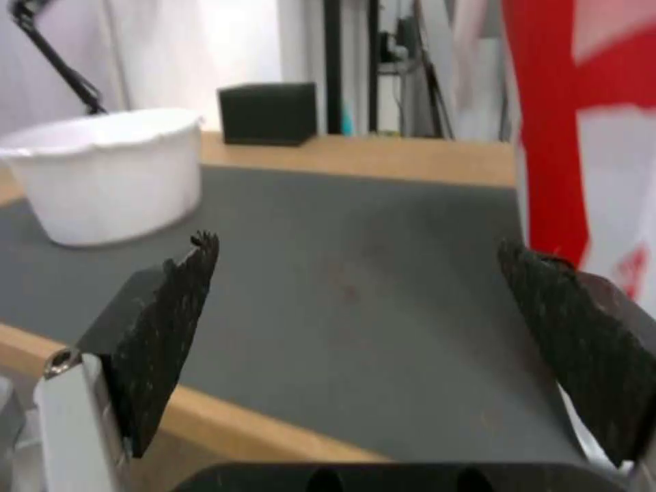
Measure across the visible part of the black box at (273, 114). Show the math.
Real span ≈ 21.8 cm
Opposite edges: (221, 114), (316, 114)
Span in the image = 316 - 221 = 95 px
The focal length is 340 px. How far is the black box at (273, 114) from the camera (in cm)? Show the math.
Distance from the camera = focal length × real span / span in the image = 340 × 21.8 / 95 = 78.0 cm
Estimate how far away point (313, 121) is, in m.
0.813
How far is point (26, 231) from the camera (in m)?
0.454
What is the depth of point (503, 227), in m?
0.394
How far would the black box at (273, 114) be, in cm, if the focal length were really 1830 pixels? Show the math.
Distance from the camera = focal length × real span / span in the image = 1830 × 21.8 / 95 = 419.9 cm
